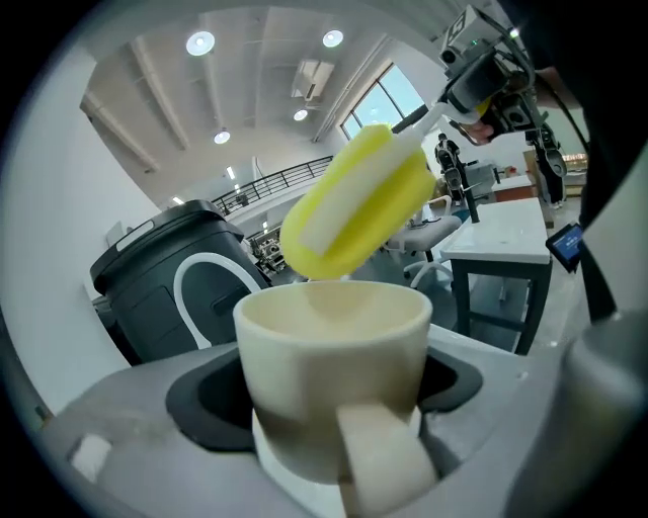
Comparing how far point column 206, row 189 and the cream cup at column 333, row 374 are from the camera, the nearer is the cream cup at column 333, row 374.
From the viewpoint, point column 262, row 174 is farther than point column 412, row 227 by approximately 12.1 feet.
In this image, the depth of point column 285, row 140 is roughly 15.3 feet.
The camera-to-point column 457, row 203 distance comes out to 9.2 feet.
